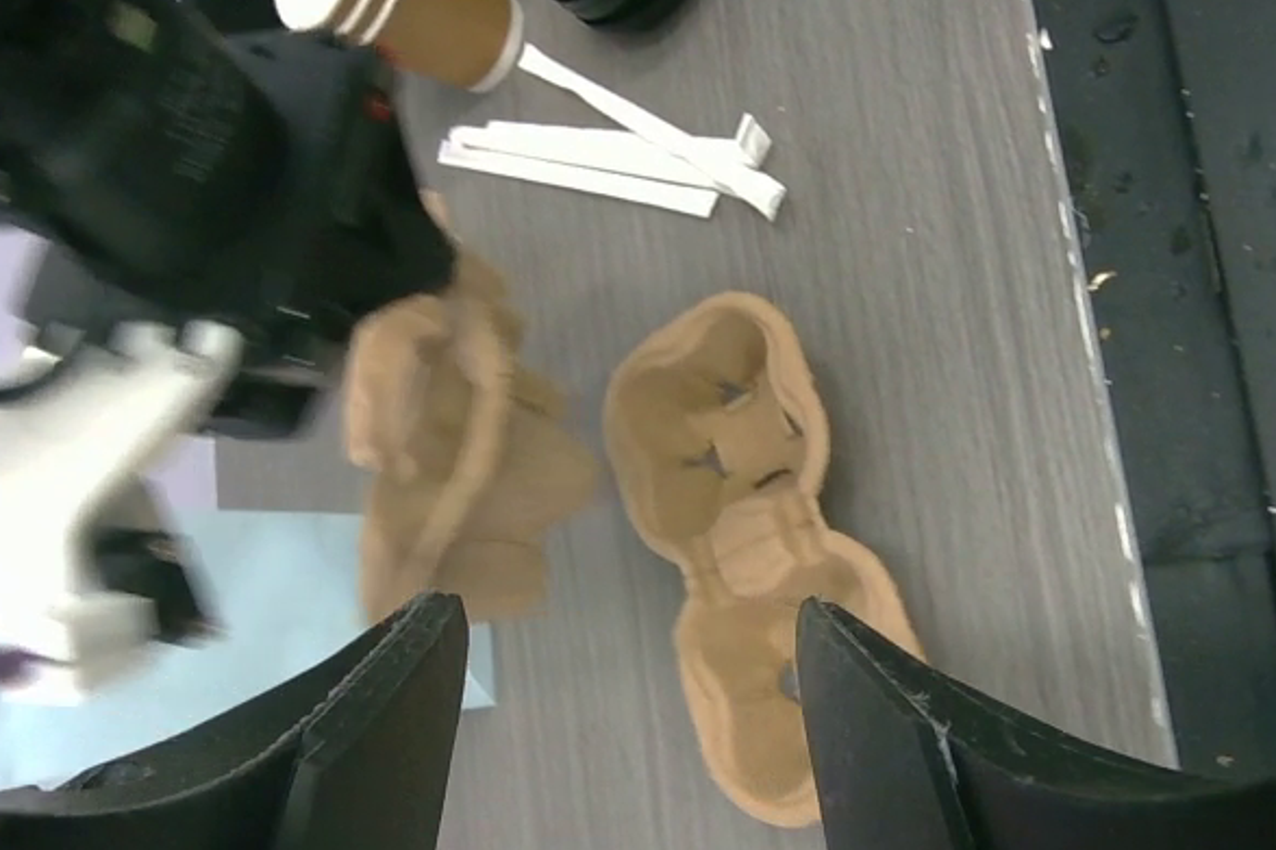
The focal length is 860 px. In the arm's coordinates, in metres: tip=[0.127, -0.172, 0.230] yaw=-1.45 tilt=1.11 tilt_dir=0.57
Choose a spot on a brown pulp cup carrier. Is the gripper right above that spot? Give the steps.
Brown pulp cup carrier: pixel (716, 420)
Spot straight below the gripper: (1017, 588)
Offset right in the picture ≈ -0.134 m
Offset up in the picture ≈ 0.077 m
Picture right, in the arm's axes = (cos(yaw), sin(yaw)) = (cos(-1.45), sin(-1.45)) = (0.121, -0.993)
Picture up, in the arm's axes = (-sin(yaw), cos(yaw)) = (0.993, 0.121)
Move = offset right × picture right + offset up × picture up = -0.134 × (0.121, -0.993) + 0.077 × (0.993, 0.121) = (0.060, 0.142) m
Goal = tip + move = (0.127, -0.172) + (0.060, 0.142) = (0.187, -0.030) m
Length of the move = √(0.060² + 0.142²) = 0.154 m
Lined up (within 0.02 m)? 0.154 ≥ 0.02, so no
